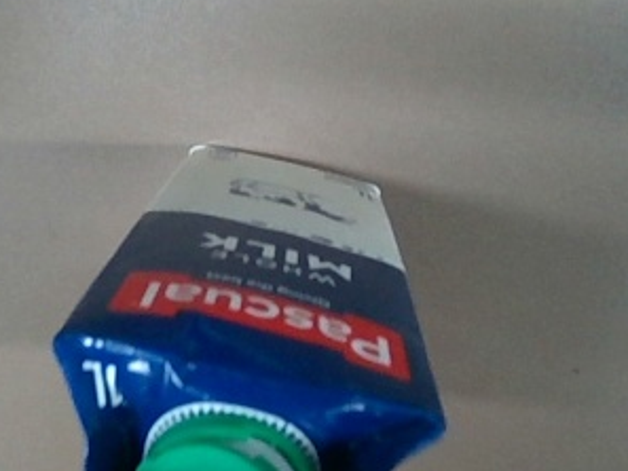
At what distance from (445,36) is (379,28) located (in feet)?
0.080

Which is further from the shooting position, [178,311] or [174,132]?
[174,132]

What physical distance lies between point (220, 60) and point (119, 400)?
0.194 metres

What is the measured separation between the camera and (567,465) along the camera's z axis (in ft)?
1.167

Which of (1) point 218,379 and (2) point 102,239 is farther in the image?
(2) point 102,239

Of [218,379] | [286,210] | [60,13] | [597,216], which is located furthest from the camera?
[597,216]

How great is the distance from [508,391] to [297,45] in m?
0.166

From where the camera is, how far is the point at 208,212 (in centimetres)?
22.2

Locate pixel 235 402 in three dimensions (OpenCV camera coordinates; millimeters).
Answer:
(-14, 28, 139)

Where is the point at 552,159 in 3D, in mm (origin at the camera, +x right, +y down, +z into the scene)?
(90, -29, 320)

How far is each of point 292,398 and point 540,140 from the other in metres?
0.209

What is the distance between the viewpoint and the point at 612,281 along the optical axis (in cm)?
33.3

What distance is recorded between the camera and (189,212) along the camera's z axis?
0.717 ft

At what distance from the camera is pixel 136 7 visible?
30.3cm

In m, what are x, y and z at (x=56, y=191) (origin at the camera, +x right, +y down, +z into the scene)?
(-0.104, -0.018, 0.322)

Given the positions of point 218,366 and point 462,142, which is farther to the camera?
point 462,142

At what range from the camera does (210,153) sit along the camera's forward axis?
0.302 meters

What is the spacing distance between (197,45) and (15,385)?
166 millimetres

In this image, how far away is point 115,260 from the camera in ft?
0.588

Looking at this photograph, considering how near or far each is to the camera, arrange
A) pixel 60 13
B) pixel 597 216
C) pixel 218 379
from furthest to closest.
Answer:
pixel 597 216
pixel 60 13
pixel 218 379

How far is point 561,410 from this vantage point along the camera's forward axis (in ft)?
1.143

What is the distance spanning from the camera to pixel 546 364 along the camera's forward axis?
0.343m

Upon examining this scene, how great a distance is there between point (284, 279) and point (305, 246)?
0.030 metres
